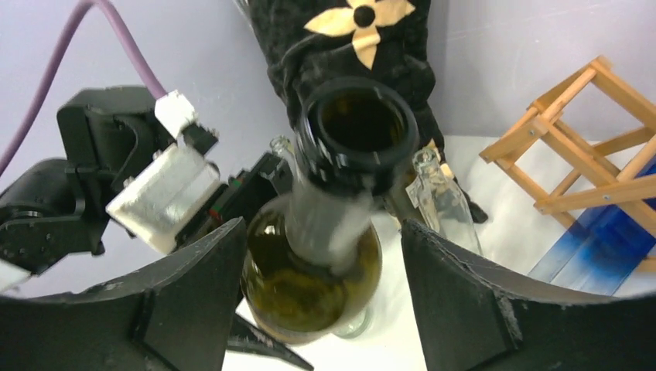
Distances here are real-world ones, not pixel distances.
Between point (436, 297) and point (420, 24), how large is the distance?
0.531 m

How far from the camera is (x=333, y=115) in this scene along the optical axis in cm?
8.9

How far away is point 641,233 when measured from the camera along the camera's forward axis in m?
0.389

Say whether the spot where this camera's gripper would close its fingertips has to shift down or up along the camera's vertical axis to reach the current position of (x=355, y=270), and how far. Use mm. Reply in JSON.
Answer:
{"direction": "down", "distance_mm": 22}

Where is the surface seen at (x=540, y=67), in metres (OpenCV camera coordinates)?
(0.369, -0.206, 0.572)

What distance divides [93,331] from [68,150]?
24.7 centimetres

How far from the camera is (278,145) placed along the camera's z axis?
1.644 feet

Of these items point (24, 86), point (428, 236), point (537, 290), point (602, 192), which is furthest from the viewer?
point (24, 86)

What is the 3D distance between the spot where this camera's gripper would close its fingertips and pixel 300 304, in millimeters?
41

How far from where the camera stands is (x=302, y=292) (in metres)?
0.154

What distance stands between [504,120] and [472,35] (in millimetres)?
195

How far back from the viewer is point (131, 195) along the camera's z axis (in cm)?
16.4

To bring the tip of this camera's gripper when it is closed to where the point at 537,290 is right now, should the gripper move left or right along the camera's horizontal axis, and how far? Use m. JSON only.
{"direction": "right", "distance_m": 0.046}

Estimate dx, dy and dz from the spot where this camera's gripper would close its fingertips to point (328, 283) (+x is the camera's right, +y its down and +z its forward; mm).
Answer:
(3, 27, 2)

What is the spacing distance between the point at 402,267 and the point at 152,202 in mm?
513

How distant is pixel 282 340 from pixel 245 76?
78.3 centimetres

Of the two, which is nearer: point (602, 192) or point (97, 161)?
point (97, 161)

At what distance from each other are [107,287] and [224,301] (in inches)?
1.83

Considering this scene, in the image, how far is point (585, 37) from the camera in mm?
501

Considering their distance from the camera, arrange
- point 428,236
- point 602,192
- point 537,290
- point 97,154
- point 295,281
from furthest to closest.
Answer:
point 602,192 → point 97,154 → point 295,281 → point 428,236 → point 537,290

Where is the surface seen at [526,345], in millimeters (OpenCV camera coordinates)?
(35, 28, 58)

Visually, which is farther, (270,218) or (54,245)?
(54,245)

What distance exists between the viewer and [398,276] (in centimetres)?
59.8

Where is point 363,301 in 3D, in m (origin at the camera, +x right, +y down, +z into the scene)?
(0.019, 0.058, 0.168)

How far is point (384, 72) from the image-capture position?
1.787 feet

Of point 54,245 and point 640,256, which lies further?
point 640,256

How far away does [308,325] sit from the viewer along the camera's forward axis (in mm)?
162
